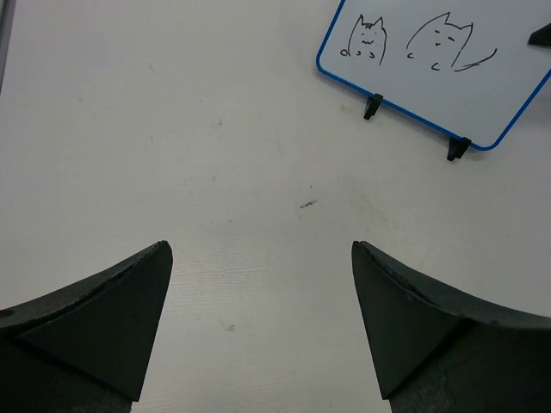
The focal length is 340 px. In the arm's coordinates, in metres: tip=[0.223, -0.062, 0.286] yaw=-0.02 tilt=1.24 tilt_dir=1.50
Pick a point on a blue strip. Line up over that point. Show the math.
Blue strip: pixel (333, 77)
Where the gripper would land: (234, 303)
Error right in the image ≈ 0.129 m
Error up in the image ≈ 0.330 m
Image right, in the arm's axes = (cos(yaw), sin(yaw)) = (cos(-0.02), sin(-0.02)) = (1.000, -0.020)
Image up, in the arm's axes = (-sin(yaw), cos(yaw)) = (0.020, 1.000)
Move = error right · image right + error up · image up = 0.129 · (1.000, -0.020) + 0.330 · (0.020, 1.000) = (0.136, 0.327) m
New position = tip + move = (0.223, -0.062) + (0.136, 0.327) = (0.359, 0.265) m
Length of the move = √(0.136² + 0.327²) = 0.354 m
Lined up to begin with (within 0.02 m)? 0.354 ≥ 0.02, so no
